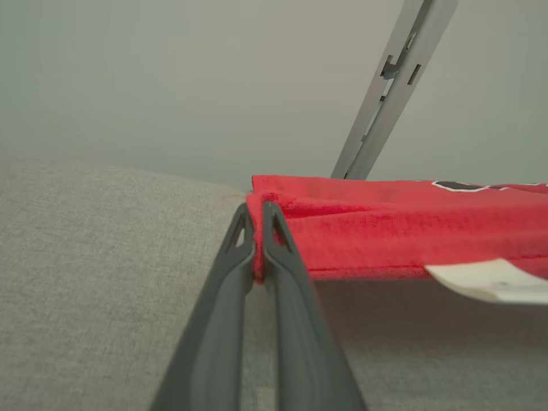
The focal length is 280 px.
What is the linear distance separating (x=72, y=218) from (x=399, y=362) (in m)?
0.243

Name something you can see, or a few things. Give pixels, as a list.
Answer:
- red jersey [427,233]

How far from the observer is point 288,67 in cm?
45.1

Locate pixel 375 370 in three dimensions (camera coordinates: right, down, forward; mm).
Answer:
(58, 94, 163)

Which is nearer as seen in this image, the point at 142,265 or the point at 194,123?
the point at 142,265

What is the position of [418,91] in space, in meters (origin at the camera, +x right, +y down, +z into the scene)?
(0.257, -0.205, 0.501)

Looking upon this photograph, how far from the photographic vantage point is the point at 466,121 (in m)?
0.543

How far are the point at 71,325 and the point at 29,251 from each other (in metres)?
0.068

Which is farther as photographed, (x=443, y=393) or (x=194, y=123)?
(x=194, y=123)

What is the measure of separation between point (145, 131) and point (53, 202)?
0.321 meters

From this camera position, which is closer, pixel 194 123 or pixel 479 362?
pixel 479 362

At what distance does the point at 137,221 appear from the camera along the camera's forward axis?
21.0cm

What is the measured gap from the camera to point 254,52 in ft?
1.417

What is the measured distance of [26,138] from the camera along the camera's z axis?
18.25 inches

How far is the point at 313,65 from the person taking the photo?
454mm

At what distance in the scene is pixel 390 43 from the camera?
0.447 m

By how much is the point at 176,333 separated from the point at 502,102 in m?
0.662

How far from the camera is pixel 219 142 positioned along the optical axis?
0.521 metres
